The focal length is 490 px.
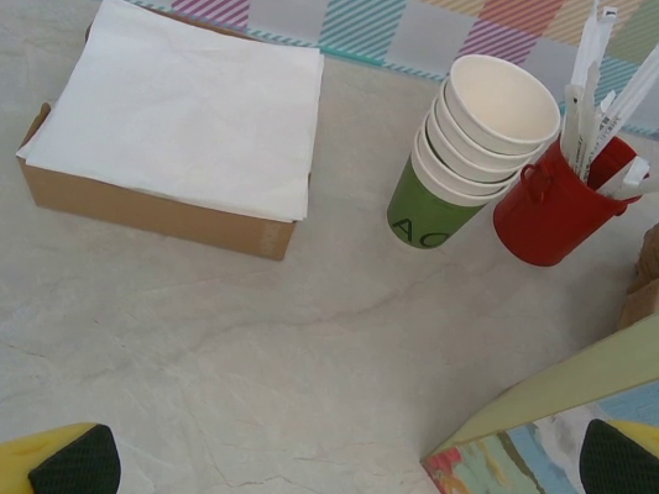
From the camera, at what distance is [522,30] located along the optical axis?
1.948ft

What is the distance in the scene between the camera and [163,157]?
1.244ft

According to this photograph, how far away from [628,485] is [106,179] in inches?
14.23

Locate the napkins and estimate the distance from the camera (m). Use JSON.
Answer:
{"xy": [192, 103], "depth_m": 0.416}

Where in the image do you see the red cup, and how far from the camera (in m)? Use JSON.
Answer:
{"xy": [555, 206], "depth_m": 0.438}

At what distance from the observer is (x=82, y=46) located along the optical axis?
503 millimetres

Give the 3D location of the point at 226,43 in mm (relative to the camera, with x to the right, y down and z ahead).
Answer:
(-97, -192, 468)

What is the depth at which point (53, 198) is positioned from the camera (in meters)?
0.383

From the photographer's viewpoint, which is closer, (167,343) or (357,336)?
(167,343)

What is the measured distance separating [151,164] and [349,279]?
0.619ft

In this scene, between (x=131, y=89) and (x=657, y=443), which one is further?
(x=131, y=89)

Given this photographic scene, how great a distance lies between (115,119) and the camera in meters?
0.386

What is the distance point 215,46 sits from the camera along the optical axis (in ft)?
1.516

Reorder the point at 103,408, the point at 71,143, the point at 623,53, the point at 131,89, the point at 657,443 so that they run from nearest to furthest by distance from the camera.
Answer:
the point at 657,443
the point at 103,408
the point at 71,143
the point at 131,89
the point at 623,53

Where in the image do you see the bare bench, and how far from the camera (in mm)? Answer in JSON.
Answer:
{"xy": [266, 362], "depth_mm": 377}

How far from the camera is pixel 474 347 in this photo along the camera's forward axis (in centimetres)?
43.1

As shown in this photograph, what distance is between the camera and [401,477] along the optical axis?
14.01 inches

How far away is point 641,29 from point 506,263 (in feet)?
1.184

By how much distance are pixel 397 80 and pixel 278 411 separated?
42.8cm

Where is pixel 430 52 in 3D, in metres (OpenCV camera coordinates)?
(0.130, -0.248, 0.623)
